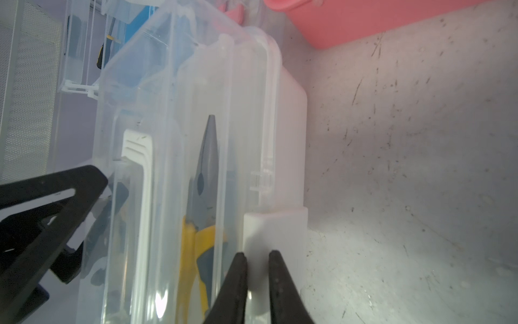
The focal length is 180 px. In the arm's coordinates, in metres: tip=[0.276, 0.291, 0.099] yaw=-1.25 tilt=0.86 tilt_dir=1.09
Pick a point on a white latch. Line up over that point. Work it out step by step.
White latch: at (276, 229)
Where the gripper would land: (318, 230)
Error right in the image ≈ 0.009 m (measured parallel to the ground, though from here the point appears left of the landing spot)
Error up in the image ≈ 0.016 m
Image right, in the arm's axes = (cos(yaw), sin(yaw)) = (cos(-1.25), sin(-1.25)) = (0.315, -0.949)
Image up, in the arm's axes = (-sin(yaw), cos(yaw)) = (0.949, 0.315)
Move = error right × image right + error up × image up = 0.009 × (0.315, -0.949) + 0.016 × (0.949, 0.315) = (0.018, -0.004) m
Target = tip + move = (0.276, 0.291) + (0.018, -0.004) = (0.294, 0.287) m
Length of the move = √(0.018² + (-0.004)²) = 0.018 m
Lined up already (within 0.02 m)? 0.018 < 0.02, so yes
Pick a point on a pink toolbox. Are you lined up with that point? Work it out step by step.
Pink toolbox: at (350, 22)
Where the gripper would land: (318, 230)
Error right in the image ≈ 0.040 m
Error up in the image ≈ 0.148 m
Image right, in the arm's axes = (cos(yaw), sin(yaw)) = (cos(-1.25), sin(-1.25)) = (0.315, -0.949)
Image up, in the arm's axes = (-sin(yaw), cos(yaw)) = (0.949, 0.315)
Move = error right × image right + error up × image up = 0.040 × (0.315, -0.949) + 0.148 × (0.949, 0.315) = (0.153, 0.009) m
Target = tip + move = (0.276, 0.291) + (0.153, 0.009) = (0.429, 0.300) m
Length of the move = √(0.153² + 0.009²) = 0.153 m
Lined up (within 0.02 m)? 0.153 ≥ 0.02, so no
